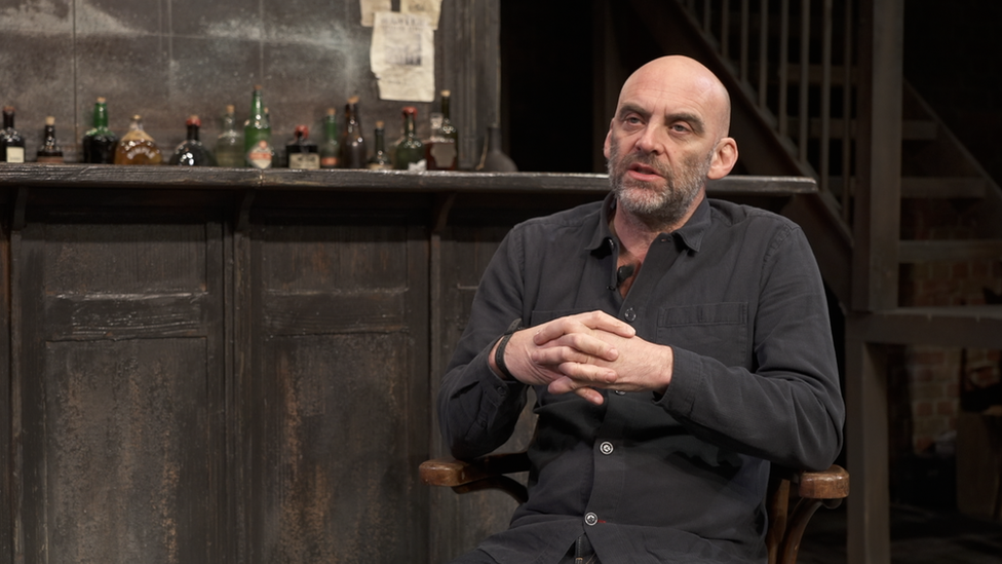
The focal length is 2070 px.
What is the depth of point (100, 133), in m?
6.664
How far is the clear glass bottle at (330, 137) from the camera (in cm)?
727.0
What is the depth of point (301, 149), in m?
7.102
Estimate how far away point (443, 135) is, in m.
7.312
